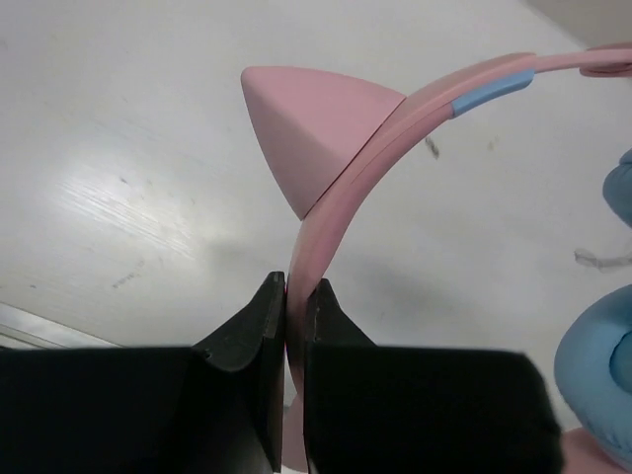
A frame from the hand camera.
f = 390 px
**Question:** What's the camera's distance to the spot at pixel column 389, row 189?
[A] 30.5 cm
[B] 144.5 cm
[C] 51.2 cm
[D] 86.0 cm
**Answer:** C

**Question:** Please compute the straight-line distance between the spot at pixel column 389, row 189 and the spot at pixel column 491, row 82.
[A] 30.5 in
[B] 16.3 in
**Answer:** B

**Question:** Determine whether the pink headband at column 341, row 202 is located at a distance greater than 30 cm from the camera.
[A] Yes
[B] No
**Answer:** B

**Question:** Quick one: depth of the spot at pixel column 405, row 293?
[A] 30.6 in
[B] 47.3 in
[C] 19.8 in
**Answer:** C

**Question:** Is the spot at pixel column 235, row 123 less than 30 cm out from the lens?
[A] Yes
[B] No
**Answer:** B

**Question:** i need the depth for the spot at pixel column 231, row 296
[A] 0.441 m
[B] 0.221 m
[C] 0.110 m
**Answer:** A

